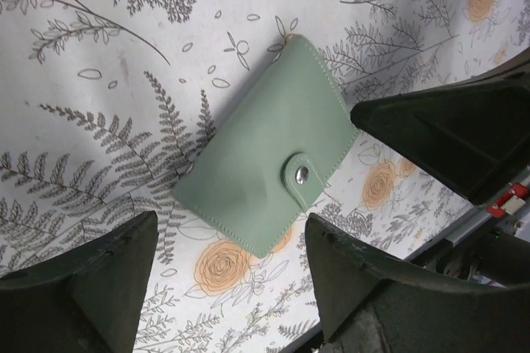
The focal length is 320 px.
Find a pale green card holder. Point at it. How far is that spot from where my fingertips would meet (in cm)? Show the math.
Where the fingertips would meet: pixel (228, 219), depth ≈ 14.9 cm
Pale green card holder: pixel (287, 134), depth ≈ 16.6 cm
Forward = object depth − fingertip depth = 16.6 − 14.9 = 1.7 cm
Right of the fingertips ≈ 3.1 cm
Down from the fingertips ≈ -4.3 cm
Distance = √(forward² + right² + down²) = √(1.7² + 3.1² + (-4.3)²) = 5.6 cm
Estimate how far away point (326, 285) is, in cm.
11.5
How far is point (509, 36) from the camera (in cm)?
29.0
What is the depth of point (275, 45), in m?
0.17
